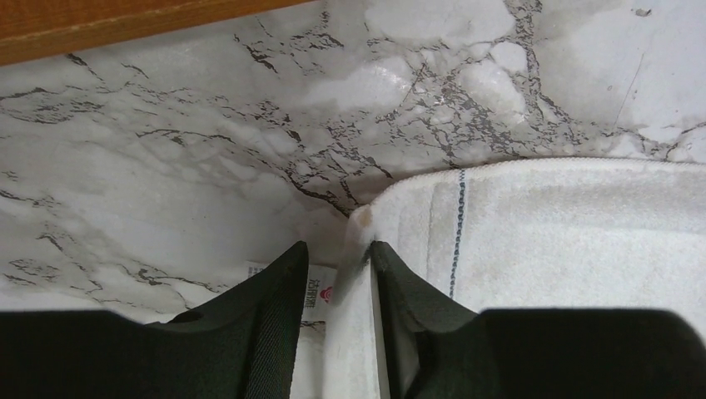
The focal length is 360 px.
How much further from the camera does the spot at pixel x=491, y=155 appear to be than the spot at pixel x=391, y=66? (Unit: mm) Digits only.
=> 25
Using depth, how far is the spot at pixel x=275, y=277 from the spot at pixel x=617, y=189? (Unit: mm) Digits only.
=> 173
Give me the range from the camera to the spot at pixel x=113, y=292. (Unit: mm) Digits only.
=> 139
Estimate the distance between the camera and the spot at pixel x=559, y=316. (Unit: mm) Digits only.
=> 34
